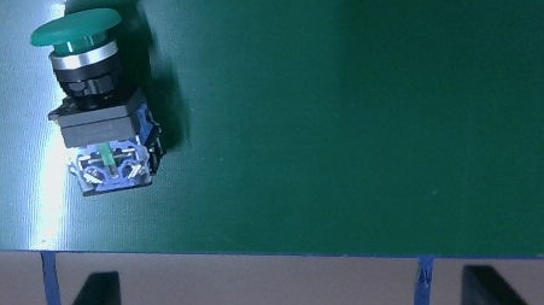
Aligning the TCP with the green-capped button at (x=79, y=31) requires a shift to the left.
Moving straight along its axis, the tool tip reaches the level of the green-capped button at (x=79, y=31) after 0.07 m.
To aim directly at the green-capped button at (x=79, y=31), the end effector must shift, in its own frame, up.
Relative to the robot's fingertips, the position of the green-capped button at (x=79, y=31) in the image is higher.
